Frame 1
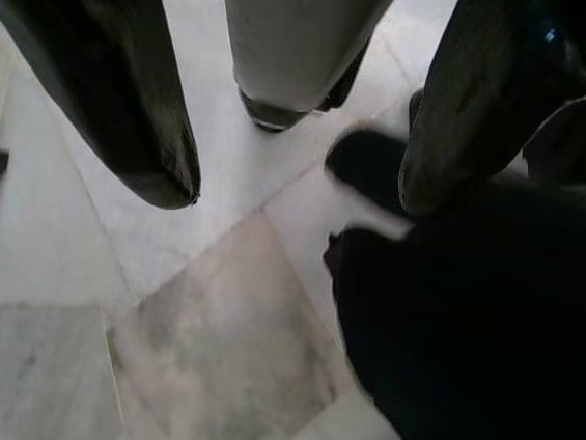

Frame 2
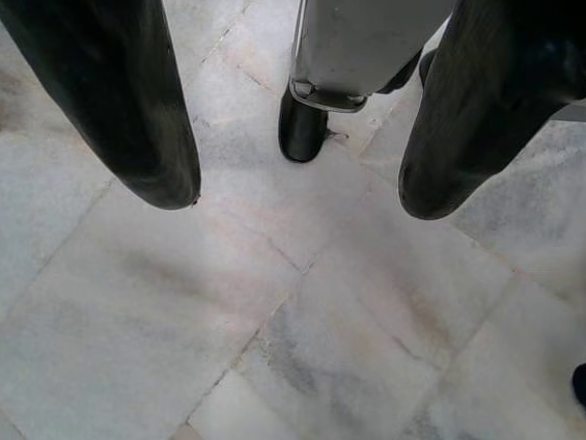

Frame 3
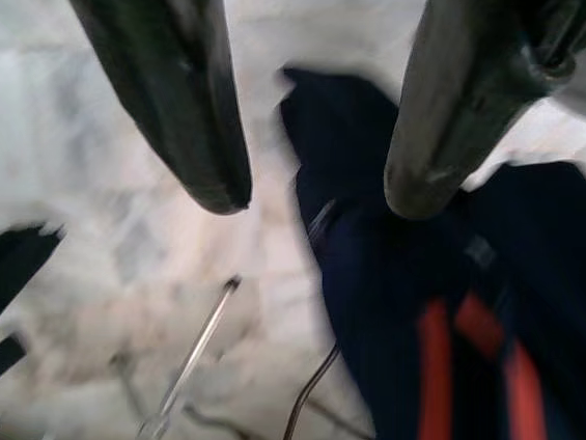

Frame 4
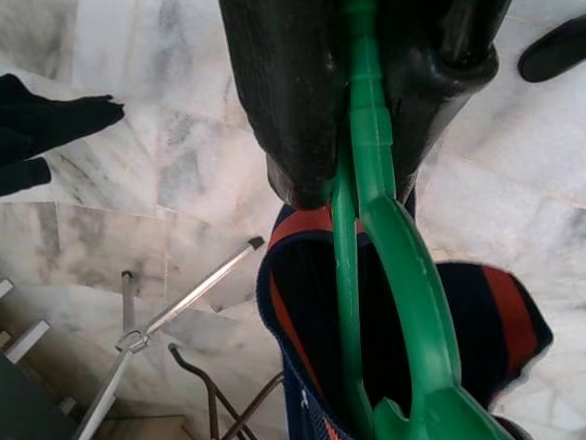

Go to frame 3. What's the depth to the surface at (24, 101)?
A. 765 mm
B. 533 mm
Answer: A
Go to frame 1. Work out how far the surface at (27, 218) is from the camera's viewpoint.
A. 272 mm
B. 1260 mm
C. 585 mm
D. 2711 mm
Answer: C
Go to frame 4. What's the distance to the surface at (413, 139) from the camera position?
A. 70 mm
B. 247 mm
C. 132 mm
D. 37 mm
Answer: A
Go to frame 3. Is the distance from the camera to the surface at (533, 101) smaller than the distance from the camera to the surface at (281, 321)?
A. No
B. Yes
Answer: B
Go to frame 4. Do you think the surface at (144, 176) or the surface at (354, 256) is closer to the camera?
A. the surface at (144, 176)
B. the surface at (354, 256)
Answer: B
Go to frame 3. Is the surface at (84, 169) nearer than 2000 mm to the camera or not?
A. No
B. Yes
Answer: B
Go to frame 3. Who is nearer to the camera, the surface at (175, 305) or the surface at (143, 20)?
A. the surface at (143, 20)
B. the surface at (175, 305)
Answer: A
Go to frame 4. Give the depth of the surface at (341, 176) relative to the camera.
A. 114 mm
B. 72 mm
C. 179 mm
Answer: B
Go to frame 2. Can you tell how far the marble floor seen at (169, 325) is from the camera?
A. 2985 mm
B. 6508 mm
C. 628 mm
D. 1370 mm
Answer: C
